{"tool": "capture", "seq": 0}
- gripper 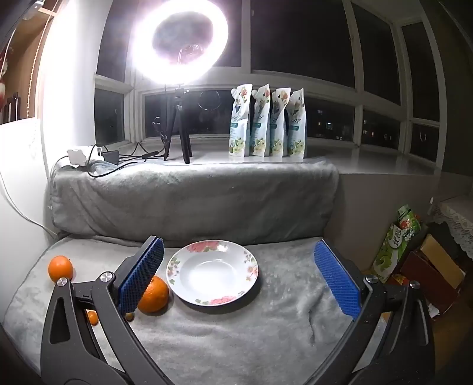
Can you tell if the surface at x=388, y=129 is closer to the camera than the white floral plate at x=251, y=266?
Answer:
No
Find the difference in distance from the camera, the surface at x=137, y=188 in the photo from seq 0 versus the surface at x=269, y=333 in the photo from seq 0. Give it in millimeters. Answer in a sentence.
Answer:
From the camera, the surface at x=137, y=188 in the photo from seq 0 is more distant than the surface at x=269, y=333 in the photo from seq 0 by 148 mm.
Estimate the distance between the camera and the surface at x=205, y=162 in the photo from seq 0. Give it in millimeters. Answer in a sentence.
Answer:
As far as I can tell, the surface at x=205, y=162 in the photo from seq 0 is 457 mm from the camera.
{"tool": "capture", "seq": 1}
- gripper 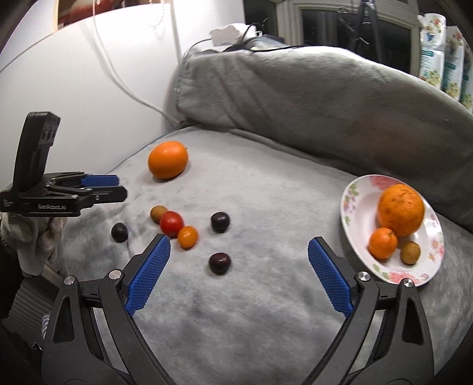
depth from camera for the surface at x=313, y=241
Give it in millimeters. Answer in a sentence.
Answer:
The z-distance from the camera to the surface at x=313, y=241 is 104 mm.
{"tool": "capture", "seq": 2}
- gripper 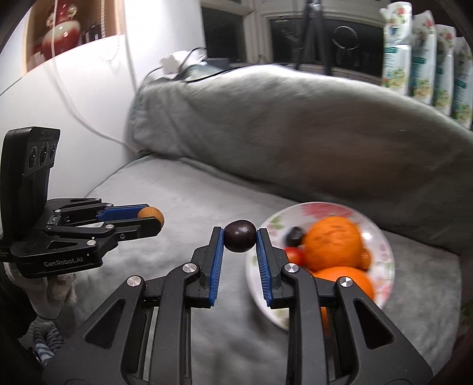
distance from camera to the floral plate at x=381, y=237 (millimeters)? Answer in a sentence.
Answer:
From the viewpoint of this photo, the floral plate at x=381, y=237 is 174 mm away.
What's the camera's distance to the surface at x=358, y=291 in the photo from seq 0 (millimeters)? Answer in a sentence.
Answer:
The distance between the lens and the surface at x=358, y=291 in the photo from seq 0 is 58 mm.
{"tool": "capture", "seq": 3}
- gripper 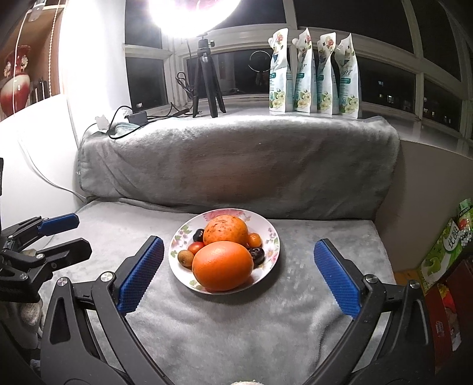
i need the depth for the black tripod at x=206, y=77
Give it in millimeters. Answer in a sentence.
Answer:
In this image, the depth of the black tripod at x=206, y=77 is roughly 361 mm.
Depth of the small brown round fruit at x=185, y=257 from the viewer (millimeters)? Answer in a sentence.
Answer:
The small brown round fruit at x=185, y=257 has a depth from the camera of 250 mm.
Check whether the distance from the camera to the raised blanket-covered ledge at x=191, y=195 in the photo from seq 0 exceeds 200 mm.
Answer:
Yes
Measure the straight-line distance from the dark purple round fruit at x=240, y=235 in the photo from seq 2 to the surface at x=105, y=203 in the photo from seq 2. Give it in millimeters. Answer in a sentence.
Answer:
The surface at x=105, y=203 in the photo from seq 2 lies at a distance from the dark purple round fruit at x=240, y=235 in the photo from seq 2 of about 153 mm.
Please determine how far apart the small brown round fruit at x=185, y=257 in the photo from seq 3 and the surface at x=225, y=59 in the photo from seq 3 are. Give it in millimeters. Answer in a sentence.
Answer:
Taking depth into account, the small brown round fruit at x=185, y=257 in the photo from seq 3 and the surface at x=225, y=59 in the photo from seq 3 are 1100 mm apart.
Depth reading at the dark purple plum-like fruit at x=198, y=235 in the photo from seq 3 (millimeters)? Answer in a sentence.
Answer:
Seen from the camera, the dark purple plum-like fruit at x=198, y=235 in the photo from seq 3 lies at a depth of 304 mm.
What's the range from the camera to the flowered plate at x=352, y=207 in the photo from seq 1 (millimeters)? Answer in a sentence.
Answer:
The estimated depth of the flowered plate at x=352, y=207 in the photo from seq 1 from the camera is 195 mm.
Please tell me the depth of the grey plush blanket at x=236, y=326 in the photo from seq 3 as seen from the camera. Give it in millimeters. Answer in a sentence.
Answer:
The grey plush blanket at x=236, y=326 in the photo from seq 3 has a depth from the camera of 182 mm.
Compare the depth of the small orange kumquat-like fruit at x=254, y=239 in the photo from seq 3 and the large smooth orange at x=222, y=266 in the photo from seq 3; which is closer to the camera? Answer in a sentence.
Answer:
Between the small orange kumquat-like fruit at x=254, y=239 in the photo from seq 3 and the large smooth orange at x=222, y=266 in the photo from seq 3, the one closer to the camera is the large smooth orange.
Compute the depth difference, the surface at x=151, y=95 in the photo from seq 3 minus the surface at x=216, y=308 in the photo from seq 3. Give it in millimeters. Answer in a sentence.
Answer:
Relative to the camera, the surface at x=151, y=95 in the photo from seq 3 is deeper than the surface at x=216, y=308 in the photo from seq 3 by 668 mm.
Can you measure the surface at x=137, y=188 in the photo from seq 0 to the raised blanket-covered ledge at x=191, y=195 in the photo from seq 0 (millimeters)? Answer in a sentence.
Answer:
The direct distance between the surface at x=137, y=188 in the photo from seq 0 and the raised blanket-covered ledge at x=191, y=195 in the photo from seq 0 works out to 126 mm.
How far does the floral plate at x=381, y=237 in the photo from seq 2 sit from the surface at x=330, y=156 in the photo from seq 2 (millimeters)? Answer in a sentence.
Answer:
The segment joining the surface at x=330, y=156 in the photo from seq 2 and the floral plate at x=381, y=237 in the photo from seq 2 has a length of 128 mm.
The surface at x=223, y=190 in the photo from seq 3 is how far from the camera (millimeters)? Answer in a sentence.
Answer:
The image puts the surface at x=223, y=190 in the photo from seq 3 at a depth of 351 mm.
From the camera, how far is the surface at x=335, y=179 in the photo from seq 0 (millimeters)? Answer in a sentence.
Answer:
The z-distance from the camera to the surface at x=335, y=179 in the photo from seq 0 is 403 mm.
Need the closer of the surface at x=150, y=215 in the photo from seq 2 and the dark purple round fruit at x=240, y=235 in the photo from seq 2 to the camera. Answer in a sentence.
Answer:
Looking at the surface at x=150, y=215 in the photo from seq 2 and the dark purple round fruit at x=240, y=235 in the photo from seq 2, the camera sits closer to the dark purple round fruit at x=240, y=235 in the photo from seq 2.
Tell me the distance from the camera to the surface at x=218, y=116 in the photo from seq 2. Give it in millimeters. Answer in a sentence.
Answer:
Along the camera's viewing axis, the surface at x=218, y=116 in the photo from seq 2 is 276 mm out.
